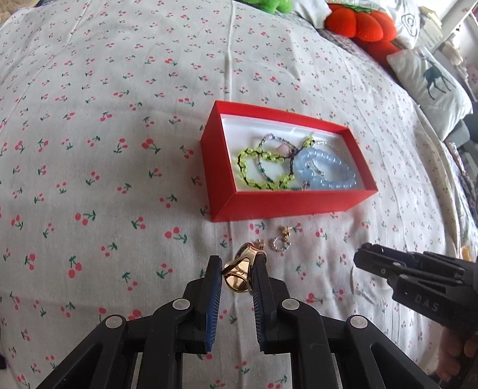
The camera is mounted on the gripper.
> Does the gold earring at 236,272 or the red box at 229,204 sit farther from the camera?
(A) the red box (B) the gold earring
(A)
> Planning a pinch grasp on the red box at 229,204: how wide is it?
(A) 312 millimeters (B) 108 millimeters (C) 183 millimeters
(B)
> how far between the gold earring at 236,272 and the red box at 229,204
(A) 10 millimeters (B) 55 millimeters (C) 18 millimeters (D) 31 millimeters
(B)
